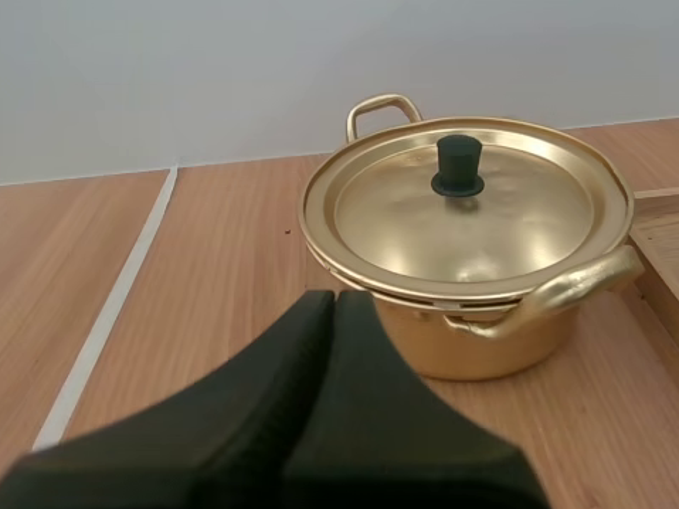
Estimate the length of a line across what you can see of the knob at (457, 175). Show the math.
Physical size ~ 3.2 cm
Edges: (457, 135), (457, 197)
Size in the image = 197 - 135 = 62 px
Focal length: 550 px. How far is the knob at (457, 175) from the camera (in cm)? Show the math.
Depth = focal length * physical size / size in the image = 550 * 3.2 / 62 = 28.4 cm
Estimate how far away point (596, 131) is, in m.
0.499
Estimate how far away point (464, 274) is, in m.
0.238
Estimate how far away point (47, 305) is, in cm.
34.0
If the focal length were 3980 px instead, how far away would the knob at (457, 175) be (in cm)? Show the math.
Depth = focal length * physical size / size in the image = 3980 * 3.2 / 62 = 205.4 cm
